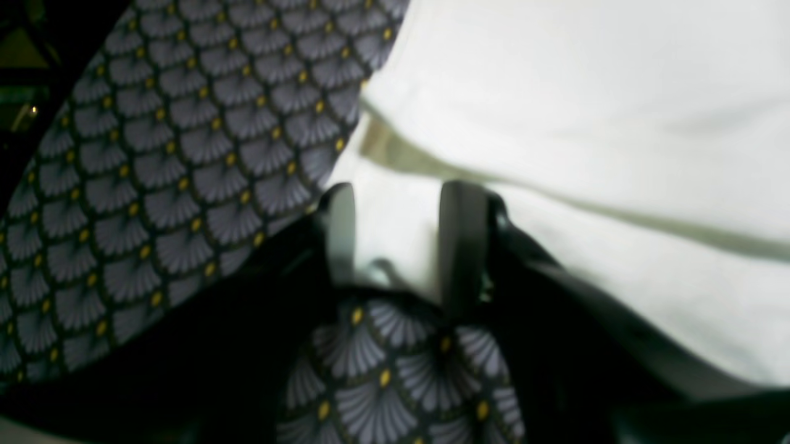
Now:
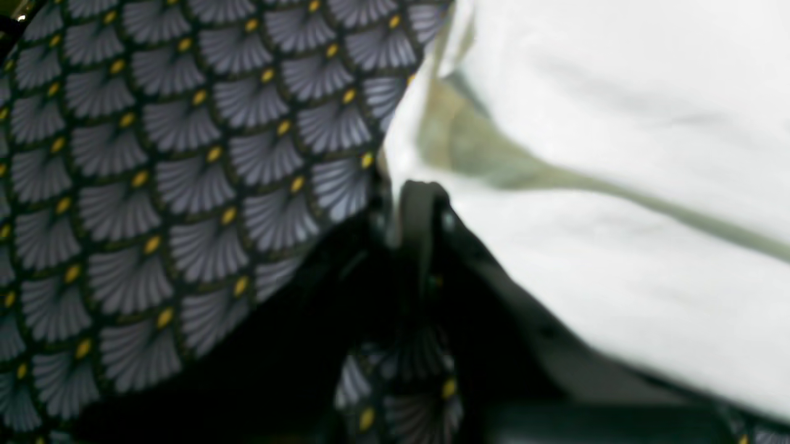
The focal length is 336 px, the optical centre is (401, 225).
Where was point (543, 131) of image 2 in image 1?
[404, 252]
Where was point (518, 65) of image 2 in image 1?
[382, 197]
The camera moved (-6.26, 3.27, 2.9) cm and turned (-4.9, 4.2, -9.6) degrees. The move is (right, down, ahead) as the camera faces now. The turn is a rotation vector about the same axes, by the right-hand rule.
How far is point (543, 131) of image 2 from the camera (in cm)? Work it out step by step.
Same point in image 1: (404, 252)
Lens distortion: small
Without the rotation = (404, 252) rotated by (4.9, -4.2, 9.6) degrees = (377, 221)
Disparity in x = 377 - 543 = -166 px
Pixels from centre = 377 - 401 = -24 px
Depth = (focal length * move right - pixels from centre * move ahead) / disparity = (336 * (-6.26) - (-24) * 2.9) / (-166) = (-2103.36 - (-69.6)) / (-166) = -2033.76 / (-166) = 12.3 cm
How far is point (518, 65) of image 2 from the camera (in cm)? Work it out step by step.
Same point in image 1: (382, 197)
Lens distortion: small
Without the rotation = (382, 197) rotated by (4.9, -4.2, 9.6) degrees = (364, 163)
Disparity in x = 364 - 518 = -154 px
Pixels from centre = 364 - 401 = -37 px
Depth = (focal length * move right - pixels from centre * move ahead) / disparity = (336 * (-6.26) - (-37) * 2.9) / (-154) = (-2103.36 - (-107.3)) / (-154) = -1996.06 / (-154) = 13.0 cm
